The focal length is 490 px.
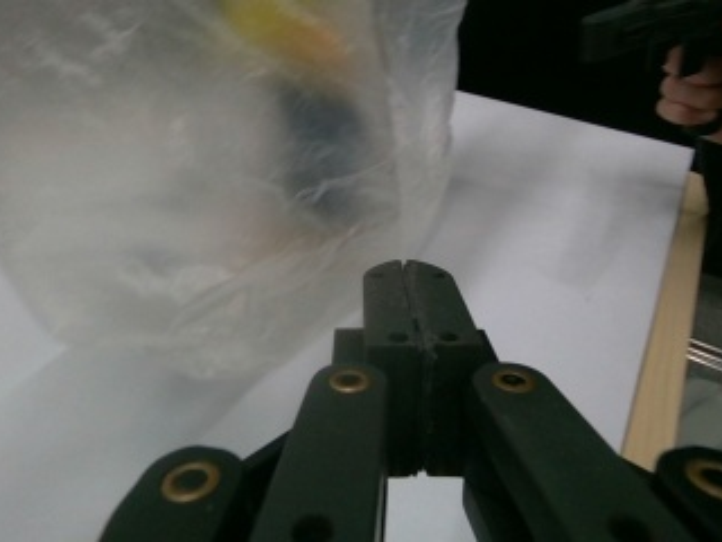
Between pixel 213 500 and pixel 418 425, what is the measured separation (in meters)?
0.038

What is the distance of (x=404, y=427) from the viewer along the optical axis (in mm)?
80

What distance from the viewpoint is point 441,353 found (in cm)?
7.9

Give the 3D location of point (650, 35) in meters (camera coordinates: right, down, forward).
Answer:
(0.176, -0.143, 0.296)

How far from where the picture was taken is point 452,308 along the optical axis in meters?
0.093

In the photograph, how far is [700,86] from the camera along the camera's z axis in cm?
33.6

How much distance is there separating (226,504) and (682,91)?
407 millimetres

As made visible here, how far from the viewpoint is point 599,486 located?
52mm

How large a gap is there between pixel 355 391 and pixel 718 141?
420 mm

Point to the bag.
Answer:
[170, 170]

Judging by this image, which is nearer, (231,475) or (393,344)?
(231,475)

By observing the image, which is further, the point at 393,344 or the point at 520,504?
the point at 393,344

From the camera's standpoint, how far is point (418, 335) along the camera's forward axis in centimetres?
8.5

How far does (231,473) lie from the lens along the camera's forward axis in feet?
0.190

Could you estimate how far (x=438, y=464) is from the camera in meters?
0.082

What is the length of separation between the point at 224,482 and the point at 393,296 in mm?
53

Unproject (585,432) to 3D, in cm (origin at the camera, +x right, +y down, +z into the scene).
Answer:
(2.8, 2.0, 6.1)
